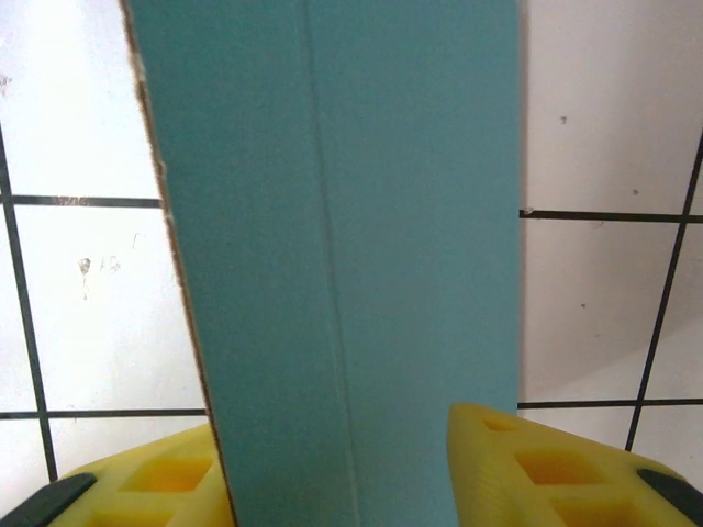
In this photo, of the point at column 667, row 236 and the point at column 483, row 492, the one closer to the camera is the point at column 483, row 492.
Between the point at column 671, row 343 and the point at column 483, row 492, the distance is 21.5 centimeters.
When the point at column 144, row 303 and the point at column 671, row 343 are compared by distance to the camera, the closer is the point at column 144, row 303.
